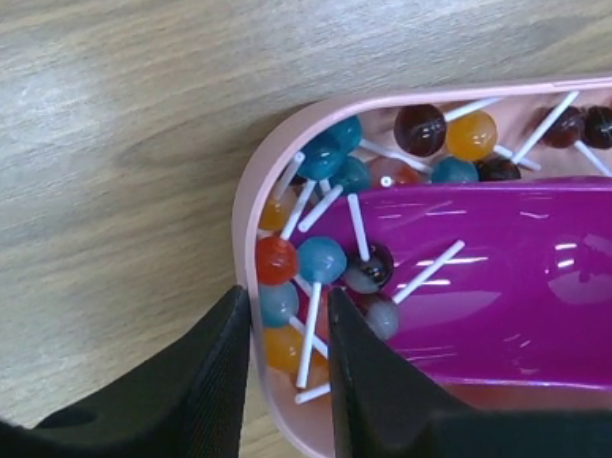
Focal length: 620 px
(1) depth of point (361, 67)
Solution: The depth of point (361, 67) is 7.3 inches.
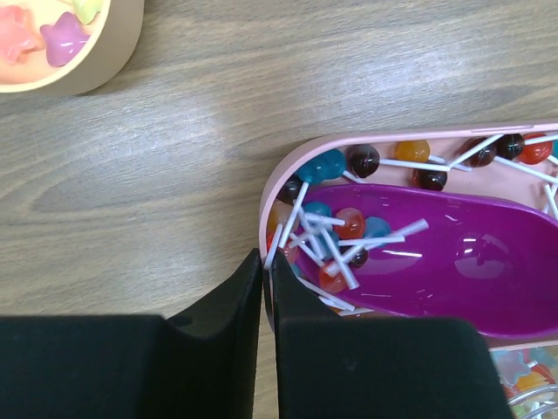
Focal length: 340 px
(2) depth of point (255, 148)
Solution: The depth of point (255, 148) is 6.4 inches.
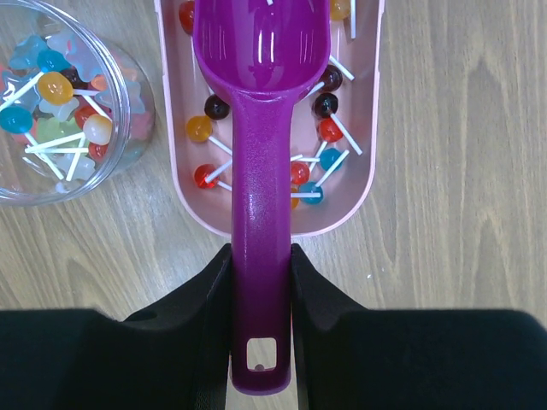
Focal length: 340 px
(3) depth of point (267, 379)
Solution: The depth of point (267, 379) is 4.4 inches.
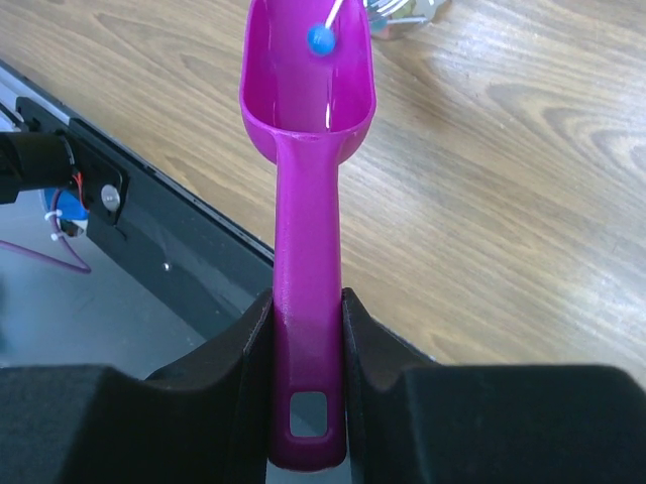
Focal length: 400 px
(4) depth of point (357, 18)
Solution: The depth of point (357, 18) is 7.6 inches.
